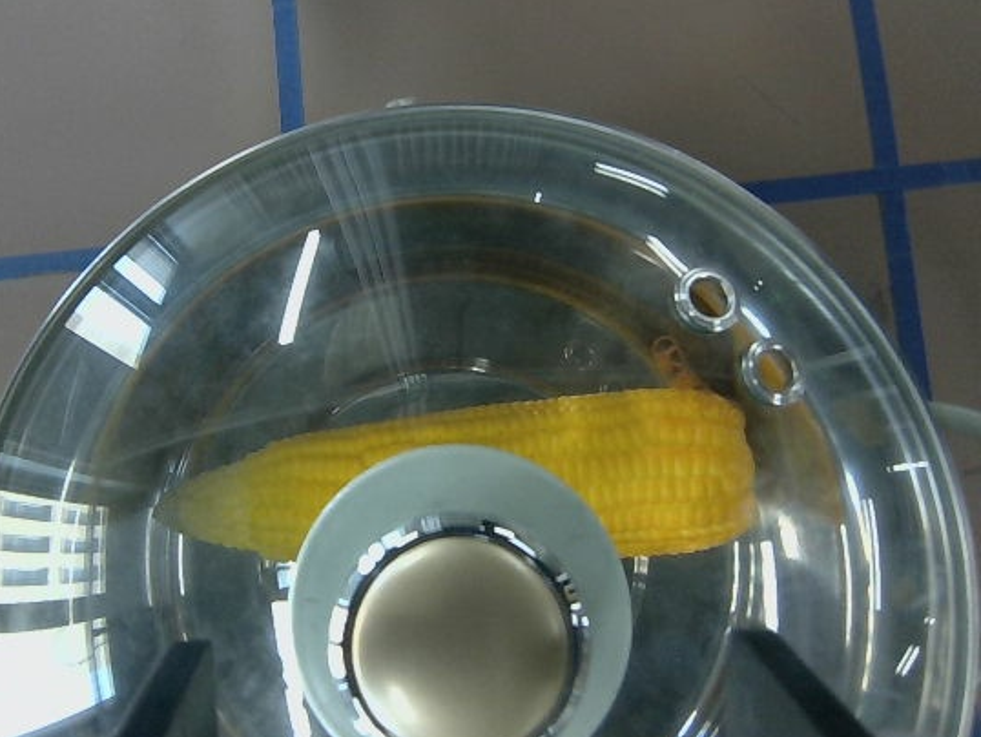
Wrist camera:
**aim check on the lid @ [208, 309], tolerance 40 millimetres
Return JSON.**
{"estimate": false}

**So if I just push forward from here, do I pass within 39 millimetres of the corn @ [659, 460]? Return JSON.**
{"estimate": false}

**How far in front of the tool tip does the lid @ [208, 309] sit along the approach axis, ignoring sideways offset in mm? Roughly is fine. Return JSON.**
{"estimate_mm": 81}

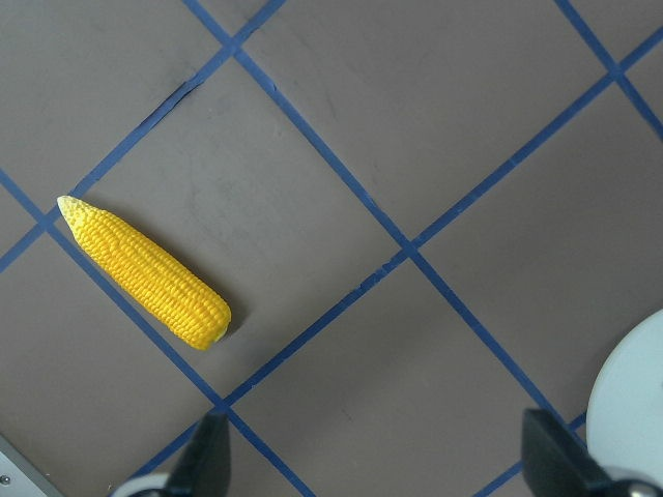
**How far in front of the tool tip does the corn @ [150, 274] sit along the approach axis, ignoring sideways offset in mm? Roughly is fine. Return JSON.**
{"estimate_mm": 245}

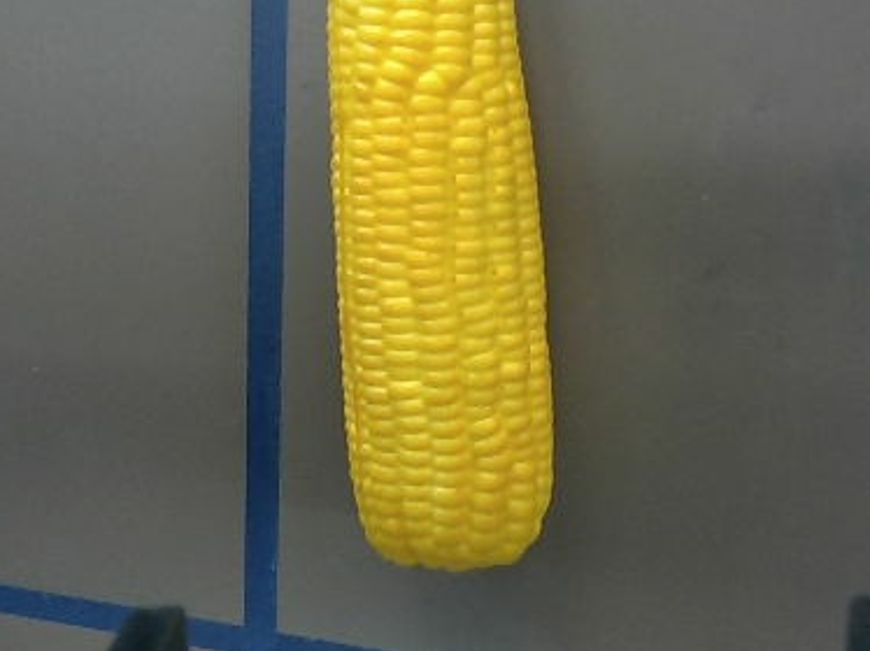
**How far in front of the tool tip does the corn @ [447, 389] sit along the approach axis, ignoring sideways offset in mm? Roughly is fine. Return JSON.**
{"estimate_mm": 77}

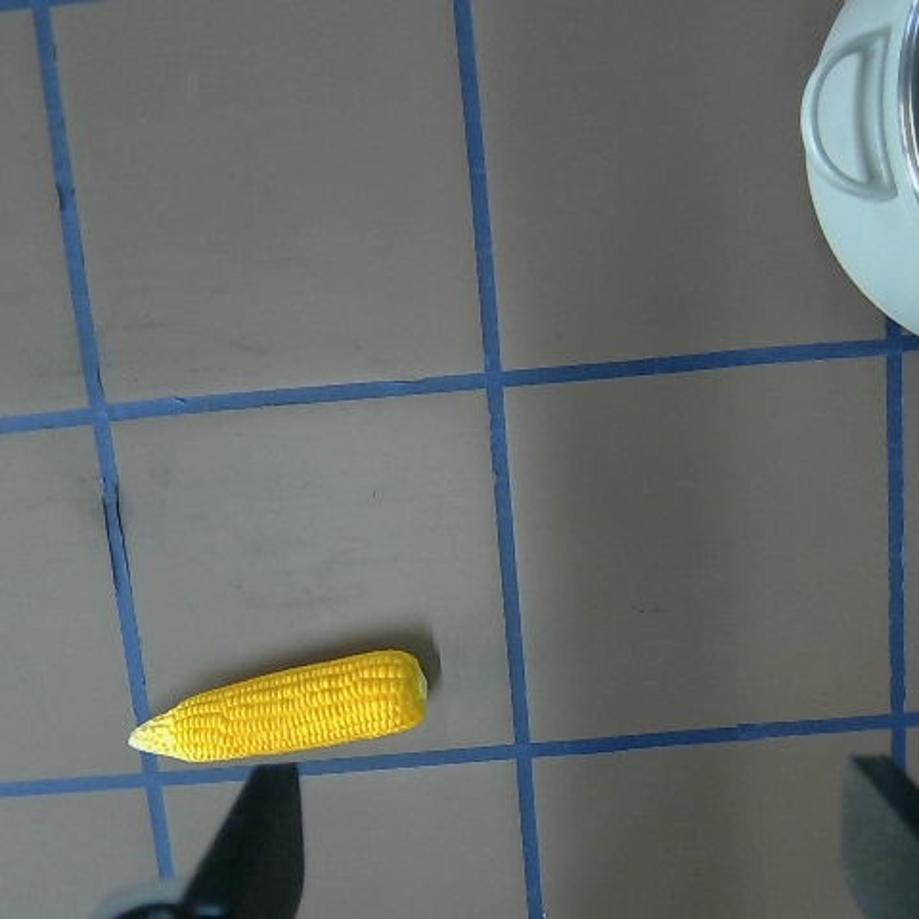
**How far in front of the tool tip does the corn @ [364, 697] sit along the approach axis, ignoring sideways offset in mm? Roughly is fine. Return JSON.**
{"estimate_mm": 340}

